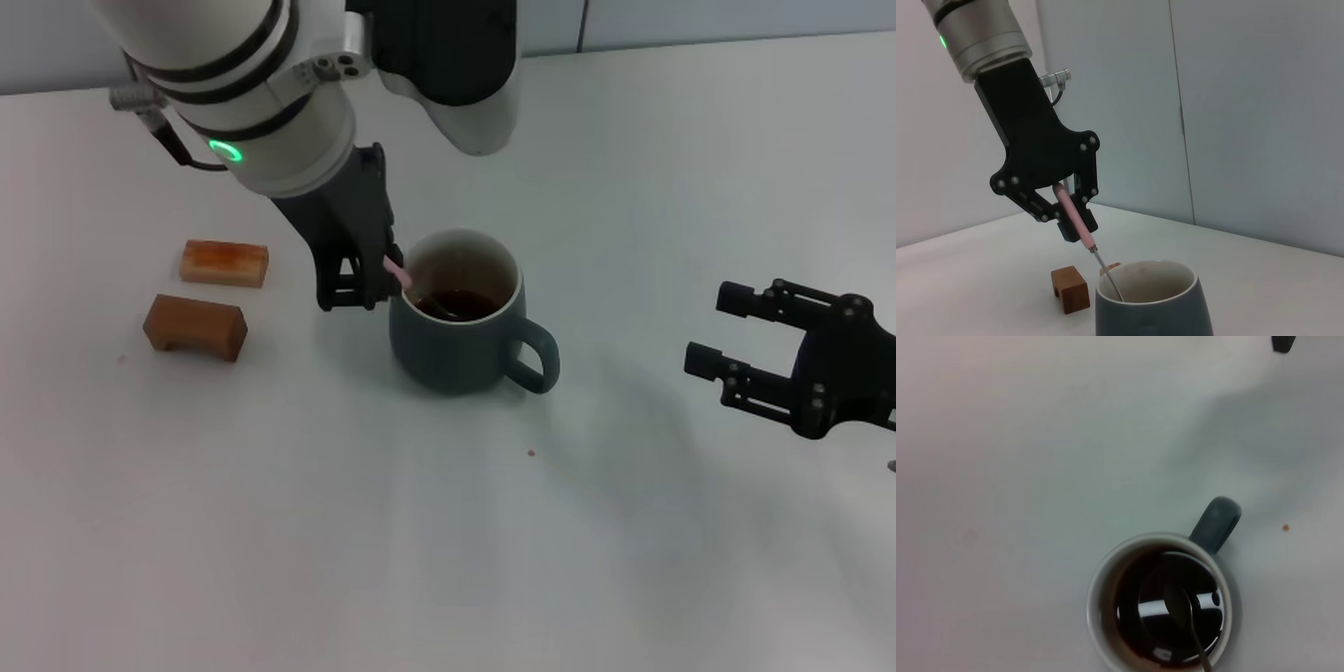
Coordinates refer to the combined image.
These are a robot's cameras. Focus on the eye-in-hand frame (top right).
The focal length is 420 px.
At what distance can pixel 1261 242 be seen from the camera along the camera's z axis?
61.8 centimetres

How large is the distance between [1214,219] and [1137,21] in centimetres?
35.9

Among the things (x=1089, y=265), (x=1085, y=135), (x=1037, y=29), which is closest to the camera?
(x=1085, y=135)

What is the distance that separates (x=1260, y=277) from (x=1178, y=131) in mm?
288

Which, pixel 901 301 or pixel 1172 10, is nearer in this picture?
pixel 901 301

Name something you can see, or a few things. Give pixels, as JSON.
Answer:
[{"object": "spoon", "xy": [1075, 221]}]

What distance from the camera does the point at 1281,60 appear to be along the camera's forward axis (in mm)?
539

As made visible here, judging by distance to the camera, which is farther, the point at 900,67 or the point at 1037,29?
the point at 1037,29

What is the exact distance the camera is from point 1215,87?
0.63m

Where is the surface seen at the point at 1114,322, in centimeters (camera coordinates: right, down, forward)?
(-0.7, 10.6, 29.3)

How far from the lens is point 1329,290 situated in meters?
0.46

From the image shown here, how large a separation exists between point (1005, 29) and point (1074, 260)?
1.350 ft

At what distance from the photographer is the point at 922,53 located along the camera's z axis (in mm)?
838

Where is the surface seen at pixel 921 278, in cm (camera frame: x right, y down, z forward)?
(-30.6, 16.4, 64.3)

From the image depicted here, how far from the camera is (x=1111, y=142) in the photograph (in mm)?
869

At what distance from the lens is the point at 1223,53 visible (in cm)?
60.5

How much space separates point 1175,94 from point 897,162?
1.798 ft

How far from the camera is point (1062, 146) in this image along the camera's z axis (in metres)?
0.32
